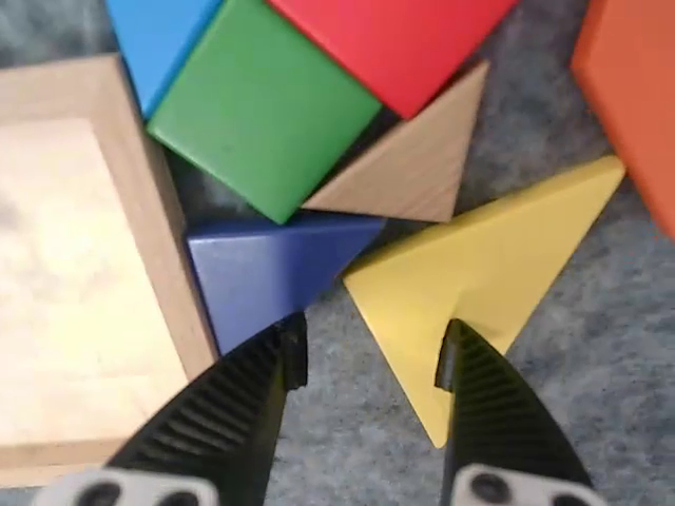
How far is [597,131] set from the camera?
105 millimetres

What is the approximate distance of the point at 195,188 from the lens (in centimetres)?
11.5

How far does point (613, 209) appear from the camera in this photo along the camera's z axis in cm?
11.3

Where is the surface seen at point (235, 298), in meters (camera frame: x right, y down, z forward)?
(-0.025, 0.013, 0.123)

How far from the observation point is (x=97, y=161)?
10.5 centimetres

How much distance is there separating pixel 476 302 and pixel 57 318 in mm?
113

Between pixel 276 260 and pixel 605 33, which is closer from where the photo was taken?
pixel 605 33

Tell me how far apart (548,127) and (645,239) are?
0.130 ft

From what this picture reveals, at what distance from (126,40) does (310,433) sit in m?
0.123

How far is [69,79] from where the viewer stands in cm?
9.4

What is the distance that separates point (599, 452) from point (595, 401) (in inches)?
0.95

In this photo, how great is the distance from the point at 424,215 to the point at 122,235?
72 mm

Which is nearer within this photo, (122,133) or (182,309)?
(122,133)

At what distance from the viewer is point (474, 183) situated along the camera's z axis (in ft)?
0.366

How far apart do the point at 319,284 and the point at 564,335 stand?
0.228ft

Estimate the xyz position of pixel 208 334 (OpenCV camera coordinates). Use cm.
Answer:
(-3.3, 2.3, 12.8)

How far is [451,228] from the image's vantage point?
0.115 m

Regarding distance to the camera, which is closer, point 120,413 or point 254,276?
point 254,276

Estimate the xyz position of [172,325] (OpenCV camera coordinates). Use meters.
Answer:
(-0.042, 0.020, 0.125)

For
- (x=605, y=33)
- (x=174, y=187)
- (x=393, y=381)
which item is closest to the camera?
(x=605, y=33)

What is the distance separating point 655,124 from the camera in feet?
0.328

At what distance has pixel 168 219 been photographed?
110 mm

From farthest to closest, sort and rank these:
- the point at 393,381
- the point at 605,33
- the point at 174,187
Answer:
the point at 393,381
the point at 174,187
the point at 605,33
